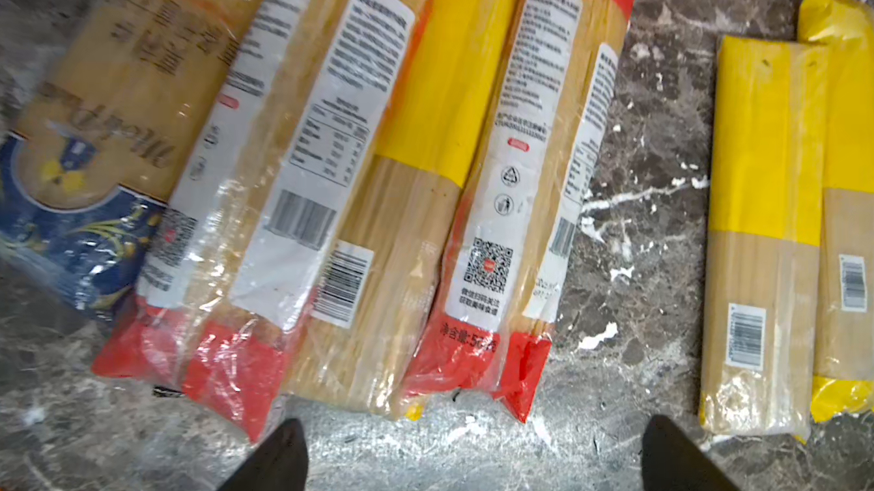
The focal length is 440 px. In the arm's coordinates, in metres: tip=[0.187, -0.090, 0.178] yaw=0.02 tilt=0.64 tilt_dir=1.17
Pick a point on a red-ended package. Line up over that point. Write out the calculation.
Red-ended package: pixel (208, 328)
Going straight down, the gripper lands at: (396, 327)
Offset right in the picture ≈ -0.087 m
Offset up in the picture ≈ 0.003 m
Picture right, in the arm's axes = (cos(yaw), sin(yaw)) = (cos(0.02), sin(0.02)) = (1.000, 0.020)
Picture up, in the arm's axes = (-sin(yaw), cos(yaw)) = (-0.020, 1.000)
Move = offset right × picture right + offset up × picture up = -0.087 × (1.000, 0.020) + 0.003 × (-0.020, 1.000) = (-0.087, 0.001) m
Goal = tip + move = (0.187, -0.090) + (-0.087, 0.001) = (0.100, -0.089) m
Distance to move = √((-0.087)² + 0.001²) = 0.087 m
Lined up to begin with (within 0.02 m)? 0.087 ≥ 0.02, so no
